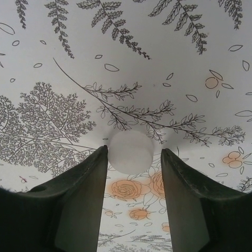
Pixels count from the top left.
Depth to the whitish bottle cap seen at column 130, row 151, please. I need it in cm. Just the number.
13.5

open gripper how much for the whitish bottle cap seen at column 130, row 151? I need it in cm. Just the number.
3.0

